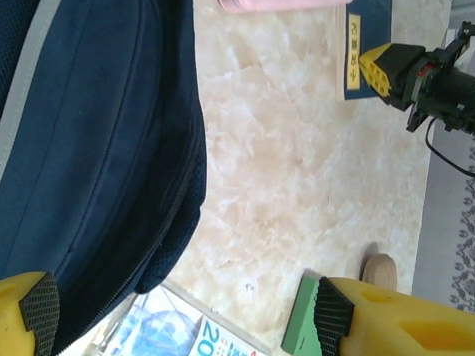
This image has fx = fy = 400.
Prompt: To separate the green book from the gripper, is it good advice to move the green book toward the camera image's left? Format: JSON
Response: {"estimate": "no"}

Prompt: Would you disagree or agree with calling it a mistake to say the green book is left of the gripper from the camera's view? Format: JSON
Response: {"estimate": "agree"}

